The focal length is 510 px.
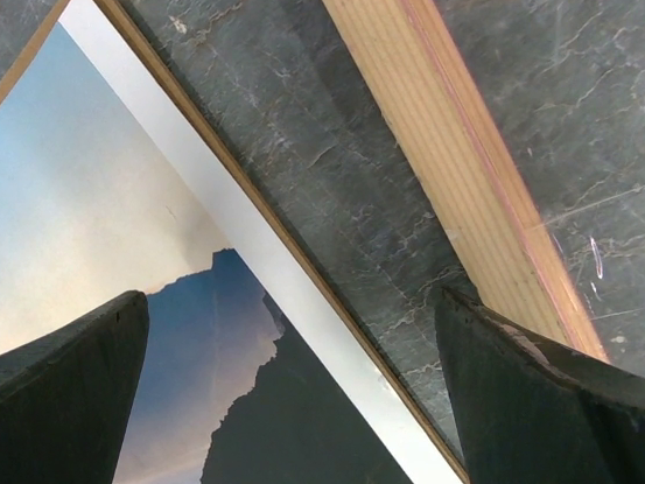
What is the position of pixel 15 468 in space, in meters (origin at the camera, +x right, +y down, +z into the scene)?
(-0.048, 0.035, 0.076)

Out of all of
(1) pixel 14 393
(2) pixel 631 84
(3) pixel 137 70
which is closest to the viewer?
(1) pixel 14 393

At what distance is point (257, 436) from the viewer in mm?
194

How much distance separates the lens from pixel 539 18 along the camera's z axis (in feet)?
0.395

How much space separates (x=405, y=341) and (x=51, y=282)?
143mm

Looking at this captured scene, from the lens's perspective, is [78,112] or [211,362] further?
[211,362]

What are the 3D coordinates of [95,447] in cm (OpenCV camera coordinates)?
(-4.9, 4.5, 10.7)

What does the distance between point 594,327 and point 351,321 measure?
0.069 metres

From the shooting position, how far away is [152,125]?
6.28 inches

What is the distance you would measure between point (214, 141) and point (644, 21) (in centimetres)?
11.4

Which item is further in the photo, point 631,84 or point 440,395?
point 440,395

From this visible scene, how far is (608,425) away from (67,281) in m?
0.190

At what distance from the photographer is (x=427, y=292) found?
15.4 centimetres

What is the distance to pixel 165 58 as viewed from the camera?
152mm

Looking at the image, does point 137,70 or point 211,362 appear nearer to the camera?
point 137,70

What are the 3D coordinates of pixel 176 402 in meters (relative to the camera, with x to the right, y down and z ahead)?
(-0.060, 0.066, 0.202)

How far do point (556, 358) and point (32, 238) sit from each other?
188 millimetres

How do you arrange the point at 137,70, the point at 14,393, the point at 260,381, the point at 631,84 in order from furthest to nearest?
the point at 260,381
the point at 137,70
the point at 631,84
the point at 14,393

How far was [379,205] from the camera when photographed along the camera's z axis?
14.9cm

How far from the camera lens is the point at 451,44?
126 millimetres

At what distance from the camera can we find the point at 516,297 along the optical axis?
0.135 meters

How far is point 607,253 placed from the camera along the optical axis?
0.135m

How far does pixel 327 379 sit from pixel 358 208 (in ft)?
0.205
